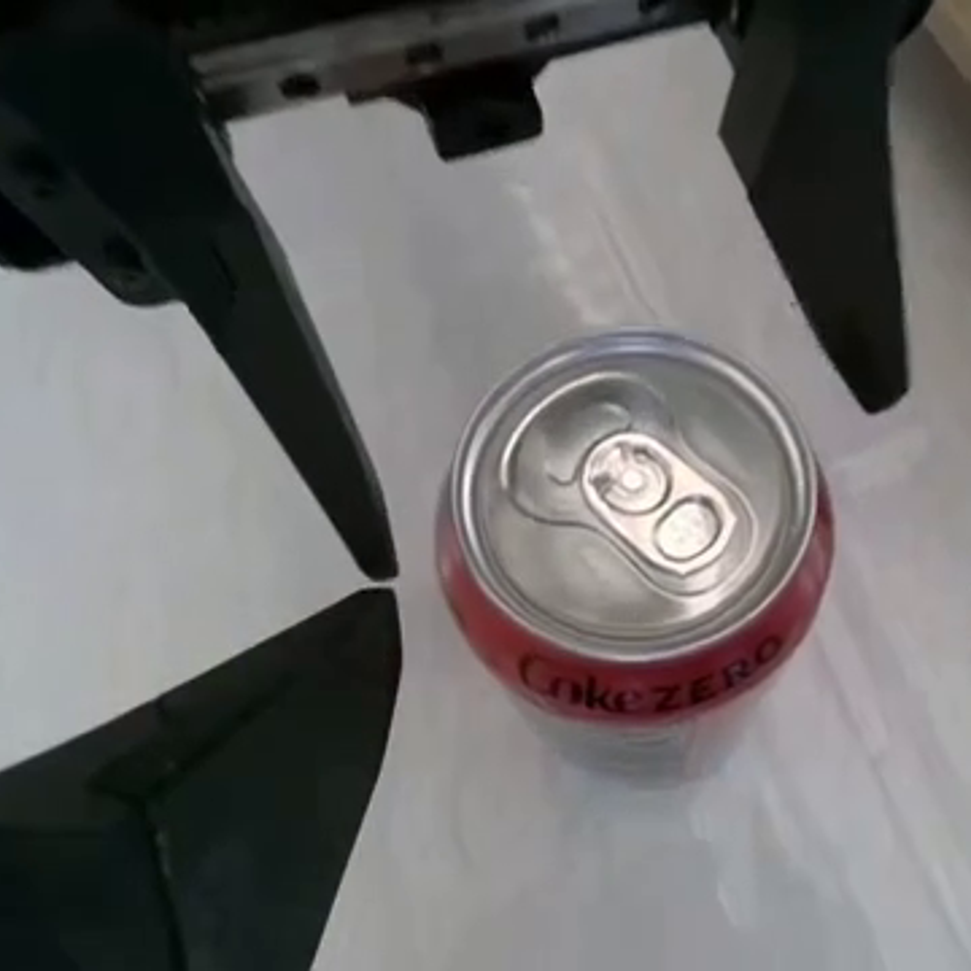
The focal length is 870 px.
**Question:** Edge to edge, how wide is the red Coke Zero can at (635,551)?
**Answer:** 5.8 cm wide.

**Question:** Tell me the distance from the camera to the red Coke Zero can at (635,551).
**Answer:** Approximately 12.4 cm.

